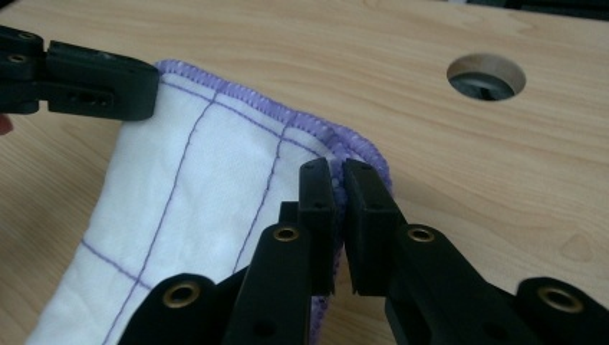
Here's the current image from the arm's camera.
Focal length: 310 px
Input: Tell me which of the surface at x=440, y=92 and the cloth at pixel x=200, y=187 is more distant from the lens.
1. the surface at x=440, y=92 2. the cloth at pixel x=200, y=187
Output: 1. the surface at x=440, y=92
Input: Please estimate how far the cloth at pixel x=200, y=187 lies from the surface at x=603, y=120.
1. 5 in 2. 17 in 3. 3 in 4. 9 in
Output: 4. 9 in
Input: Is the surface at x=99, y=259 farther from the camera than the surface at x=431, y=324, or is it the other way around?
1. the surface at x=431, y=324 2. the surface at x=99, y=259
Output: 2. the surface at x=99, y=259
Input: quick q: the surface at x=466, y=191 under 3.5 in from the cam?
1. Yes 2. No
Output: 2. No
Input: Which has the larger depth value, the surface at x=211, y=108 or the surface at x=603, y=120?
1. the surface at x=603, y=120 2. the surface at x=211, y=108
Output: 1. the surface at x=603, y=120
